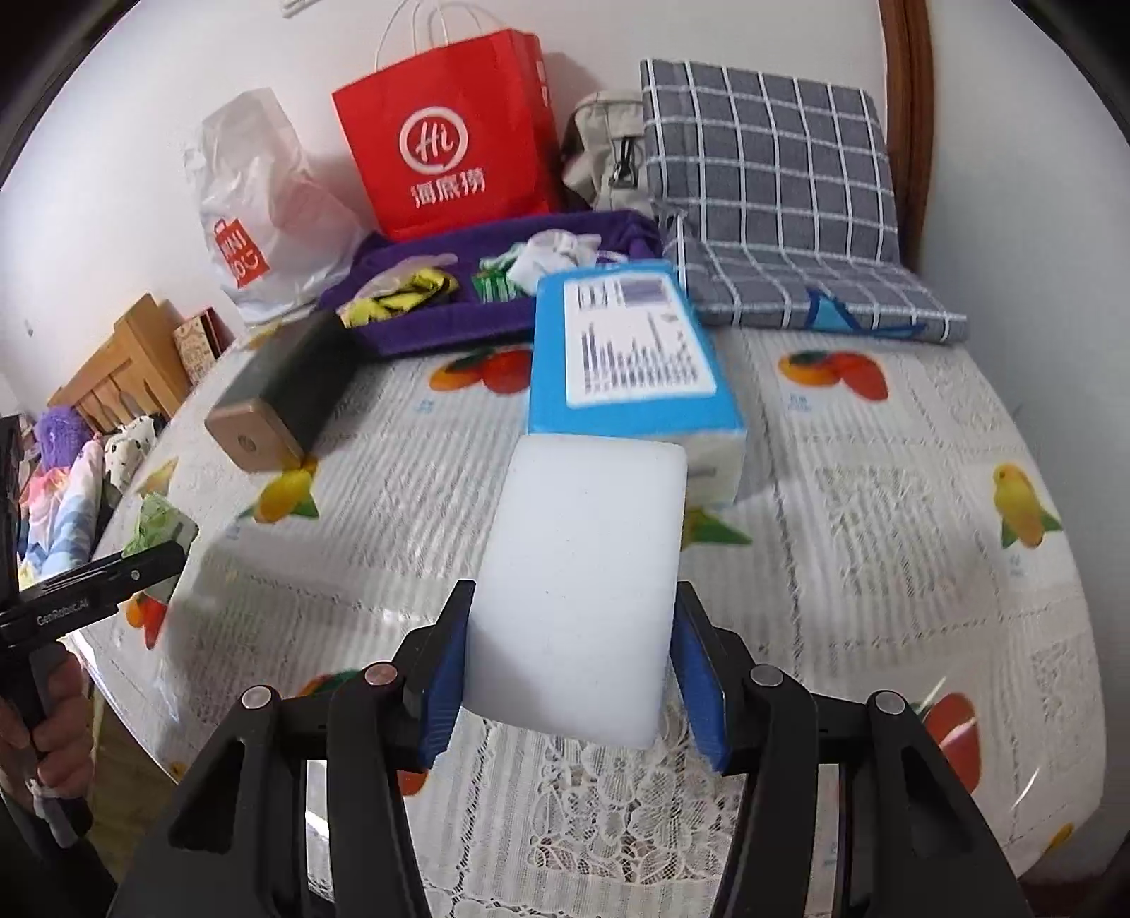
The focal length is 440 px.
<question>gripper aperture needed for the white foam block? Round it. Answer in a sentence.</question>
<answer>It's about 5 centimetres across.</answer>
